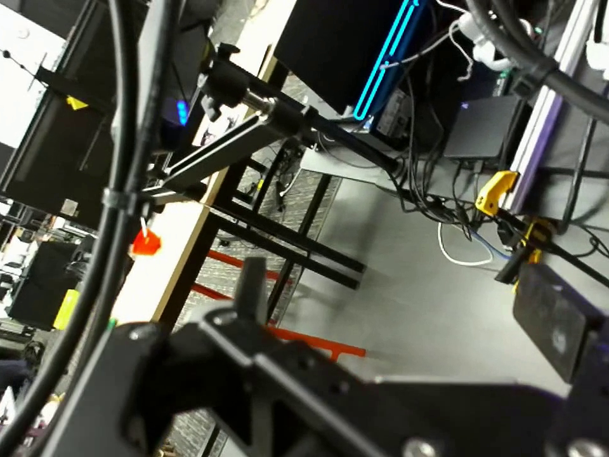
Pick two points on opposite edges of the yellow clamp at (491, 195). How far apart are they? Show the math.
True size ≈ 7.3 cm
Endpoints: (482, 212), (506, 171)
Size in pixels = √((506 − 482)² + (212 − 171)²) = 48 px
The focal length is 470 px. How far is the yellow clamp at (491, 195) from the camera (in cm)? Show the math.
Distance from the camera = focal length × true size ÷ size in pixels = 470 × 7.3 ÷ 48 = 71.5 cm
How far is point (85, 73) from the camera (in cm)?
238.8
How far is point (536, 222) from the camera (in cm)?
75.6
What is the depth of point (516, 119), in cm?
76.6
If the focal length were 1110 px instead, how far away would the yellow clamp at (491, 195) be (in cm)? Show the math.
Distance from the camera = focal length × true size ÷ size in pixels = 1110 × 7.3 ÷ 48 = 168.8 cm
